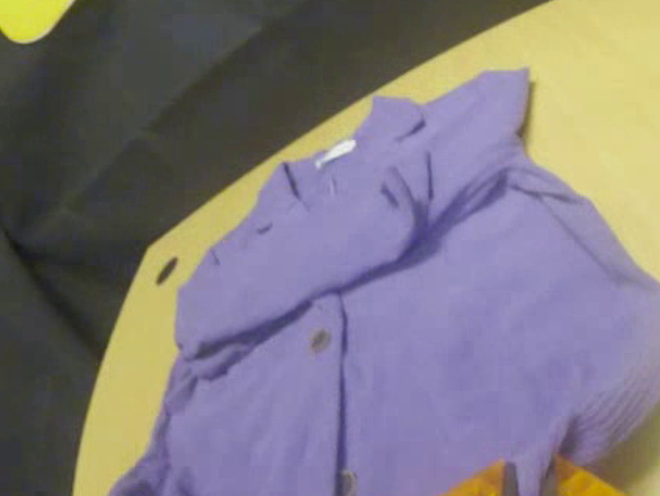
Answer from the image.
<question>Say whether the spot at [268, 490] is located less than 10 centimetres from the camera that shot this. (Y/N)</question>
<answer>N</answer>
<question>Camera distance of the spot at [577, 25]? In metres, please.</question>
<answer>0.441 metres</answer>
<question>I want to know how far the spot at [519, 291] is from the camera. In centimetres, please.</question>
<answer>26.1 centimetres</answer>
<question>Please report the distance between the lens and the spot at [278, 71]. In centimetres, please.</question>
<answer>66.3 centimetres</answer>
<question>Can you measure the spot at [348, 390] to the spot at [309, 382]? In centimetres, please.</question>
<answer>3.5 centimetres</answer>
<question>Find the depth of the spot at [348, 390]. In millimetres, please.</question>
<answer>303 millimetres</answer>
